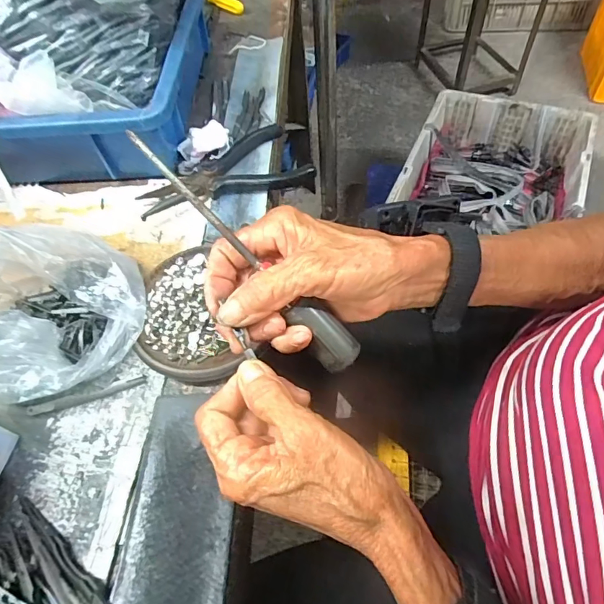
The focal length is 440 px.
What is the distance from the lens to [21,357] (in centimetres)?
27.2

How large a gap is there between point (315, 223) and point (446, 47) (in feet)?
5.678

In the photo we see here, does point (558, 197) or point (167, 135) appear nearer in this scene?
point (167, 135)

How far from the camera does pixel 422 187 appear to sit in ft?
3.551

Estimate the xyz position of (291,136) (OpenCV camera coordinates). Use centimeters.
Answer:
(-2.7, -43.0, 115.5)

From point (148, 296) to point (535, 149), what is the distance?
3.498ft

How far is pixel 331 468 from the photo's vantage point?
0.649ft

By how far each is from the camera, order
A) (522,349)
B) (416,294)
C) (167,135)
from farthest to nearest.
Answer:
(167,135) > (522,349) > (416,294)

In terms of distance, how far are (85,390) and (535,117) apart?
1115mm

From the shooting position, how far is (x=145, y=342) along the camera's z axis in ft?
1.016

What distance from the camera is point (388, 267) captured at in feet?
0.779

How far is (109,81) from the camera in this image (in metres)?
0.409

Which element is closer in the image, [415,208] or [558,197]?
[415,208]

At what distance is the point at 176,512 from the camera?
24.8 centimetres

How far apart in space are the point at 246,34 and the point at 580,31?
171.9cm

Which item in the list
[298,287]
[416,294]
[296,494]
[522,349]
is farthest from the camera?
[522,349]

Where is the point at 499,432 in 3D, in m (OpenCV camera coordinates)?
(0.135, 0.089, 0.303)

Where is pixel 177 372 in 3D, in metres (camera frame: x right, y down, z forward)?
(-0.082, 0.047, 0.295)

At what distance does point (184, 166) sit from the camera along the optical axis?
1.418ft

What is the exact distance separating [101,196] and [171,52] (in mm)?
149

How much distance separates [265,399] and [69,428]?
0.518 feet

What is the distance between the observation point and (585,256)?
0.966ft

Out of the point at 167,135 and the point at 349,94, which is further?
the point at 349,94
